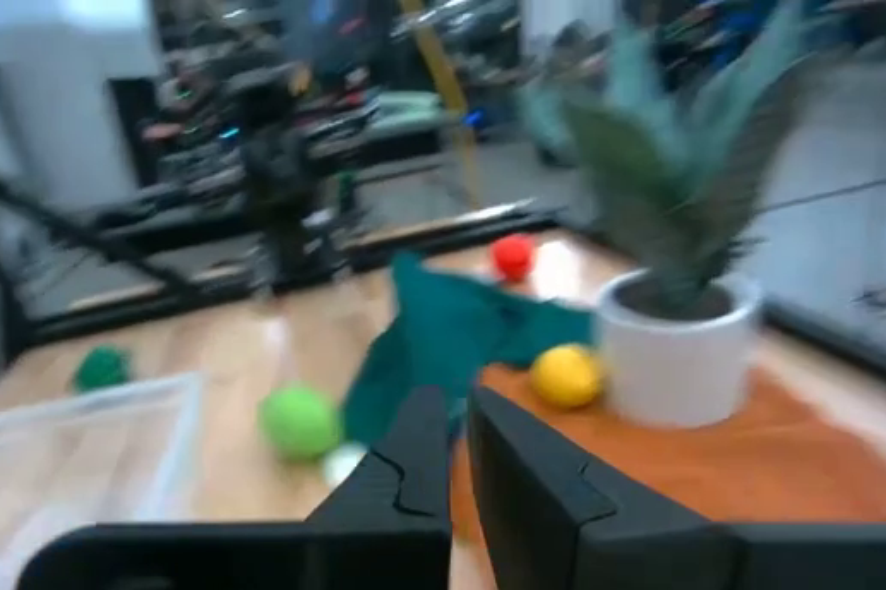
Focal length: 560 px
the green fruit at 300,421 width estimate: 6 cm
the yellow toy lemon width, estimated: 5 cm
depth order the teal cloth at 463,326 vs the green fruit at 300,421 - farther: the teal cloth
